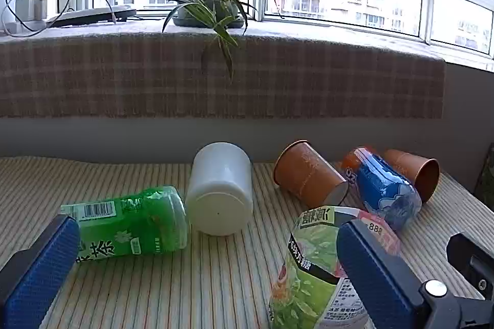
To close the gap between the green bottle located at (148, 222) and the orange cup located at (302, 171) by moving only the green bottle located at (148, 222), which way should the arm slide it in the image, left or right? right
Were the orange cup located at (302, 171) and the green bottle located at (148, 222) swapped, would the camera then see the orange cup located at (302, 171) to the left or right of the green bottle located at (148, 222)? left
